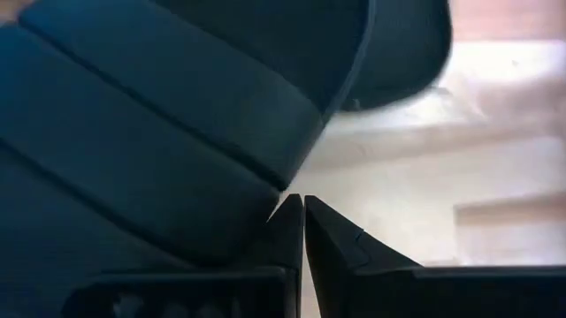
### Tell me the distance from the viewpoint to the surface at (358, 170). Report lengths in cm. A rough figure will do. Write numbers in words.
fifteen centimetres

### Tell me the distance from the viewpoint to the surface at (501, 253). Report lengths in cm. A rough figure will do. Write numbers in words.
sixteen centimetres

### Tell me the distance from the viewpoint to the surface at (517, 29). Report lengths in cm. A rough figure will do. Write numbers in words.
seventeen centimetres

